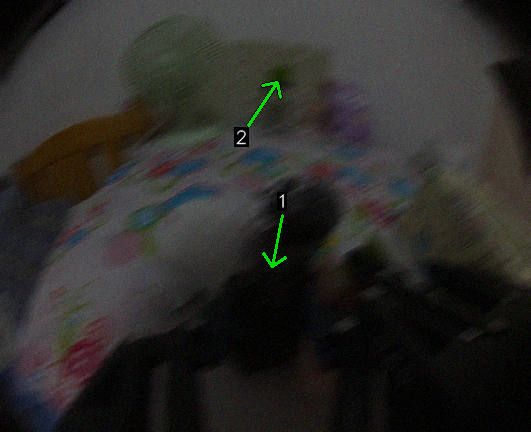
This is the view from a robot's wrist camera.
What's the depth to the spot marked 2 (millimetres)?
406
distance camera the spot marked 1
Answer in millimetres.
127
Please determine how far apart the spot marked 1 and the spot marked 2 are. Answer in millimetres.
482
